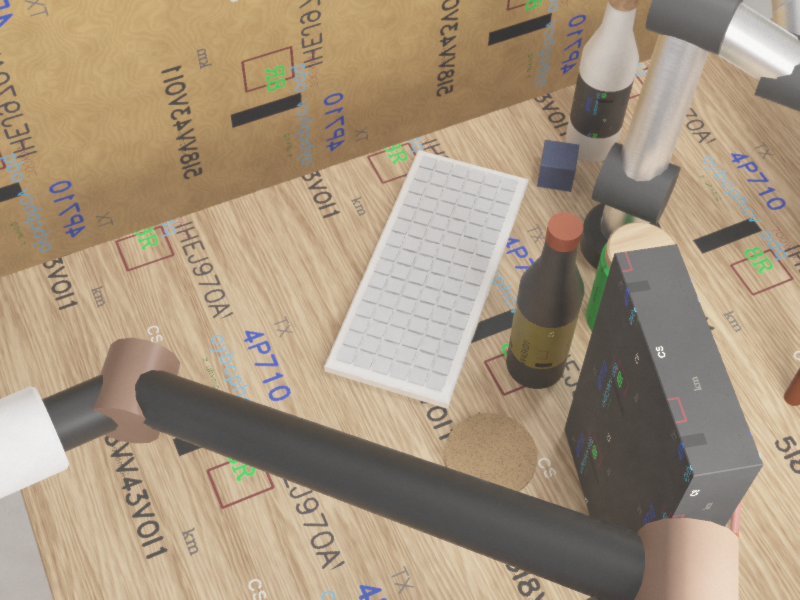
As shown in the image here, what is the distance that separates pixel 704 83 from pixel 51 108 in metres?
0.781

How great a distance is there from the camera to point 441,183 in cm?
130.5

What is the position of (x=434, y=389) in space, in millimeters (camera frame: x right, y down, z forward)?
(34, 88, 1163)

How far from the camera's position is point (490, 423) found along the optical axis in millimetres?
1155

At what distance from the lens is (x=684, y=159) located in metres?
1.352

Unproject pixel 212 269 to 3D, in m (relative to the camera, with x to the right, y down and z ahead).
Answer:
(-0.200, -0.033, 1.257)

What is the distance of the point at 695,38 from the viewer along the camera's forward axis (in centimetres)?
104.0

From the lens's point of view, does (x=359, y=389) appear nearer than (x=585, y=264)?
Yes

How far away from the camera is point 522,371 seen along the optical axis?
1164mm

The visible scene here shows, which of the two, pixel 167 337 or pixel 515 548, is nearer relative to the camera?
pixel 515 548

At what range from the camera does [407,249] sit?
1255 mm

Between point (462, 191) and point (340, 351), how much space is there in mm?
246

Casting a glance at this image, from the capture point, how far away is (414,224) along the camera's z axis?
1.273 m

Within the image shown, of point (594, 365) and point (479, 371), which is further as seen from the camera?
point (479, 371)

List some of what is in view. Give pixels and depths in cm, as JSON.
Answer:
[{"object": "coaster", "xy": [493, 450], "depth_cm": 113.9}, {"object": "bottle", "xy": [547, 307], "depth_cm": 106.3}]

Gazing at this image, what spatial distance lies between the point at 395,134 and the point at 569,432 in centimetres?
70.4

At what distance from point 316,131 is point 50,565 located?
762mm

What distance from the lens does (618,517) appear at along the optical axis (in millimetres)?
1009
